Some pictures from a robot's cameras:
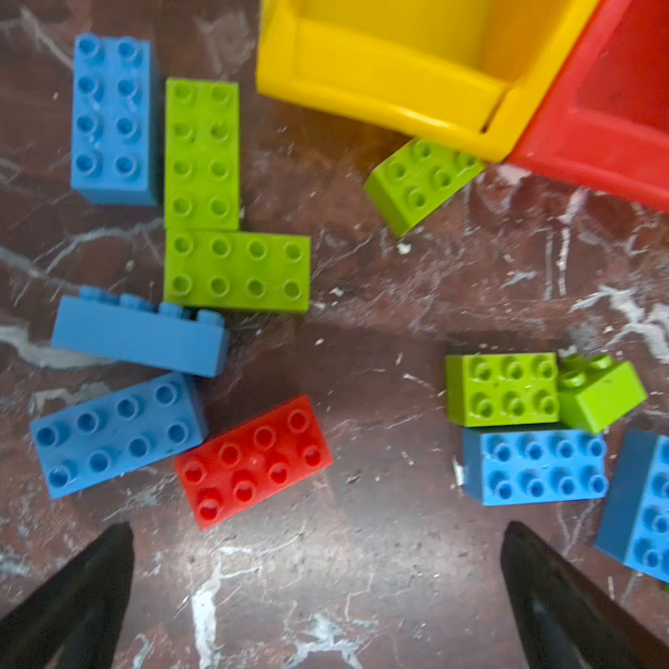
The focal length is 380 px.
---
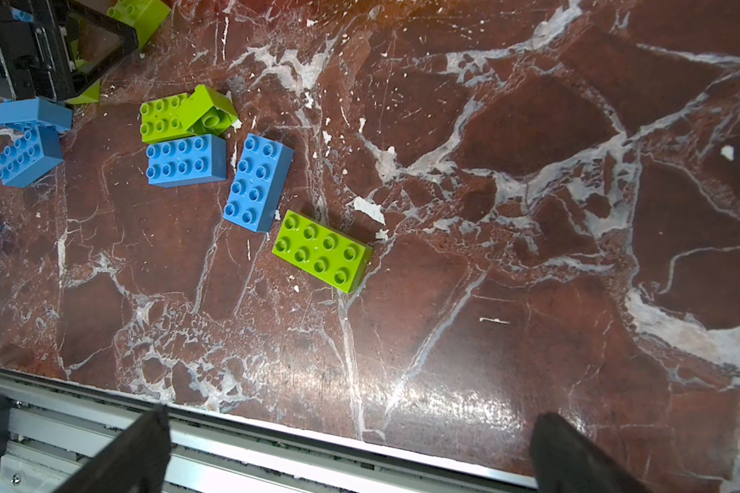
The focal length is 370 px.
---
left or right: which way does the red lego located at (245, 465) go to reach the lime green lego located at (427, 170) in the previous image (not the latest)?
right
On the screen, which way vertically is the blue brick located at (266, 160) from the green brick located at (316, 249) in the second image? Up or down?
up
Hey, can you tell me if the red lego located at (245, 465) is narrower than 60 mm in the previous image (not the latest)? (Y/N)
Y
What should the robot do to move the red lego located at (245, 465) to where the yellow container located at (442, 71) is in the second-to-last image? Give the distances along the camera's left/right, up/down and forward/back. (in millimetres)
right: 85 mm, then up: 159 mm, then back: 8 mm
